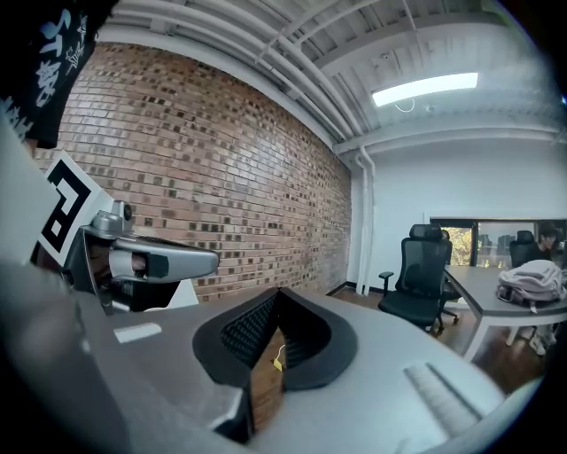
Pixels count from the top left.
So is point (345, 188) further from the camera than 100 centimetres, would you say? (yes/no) yes
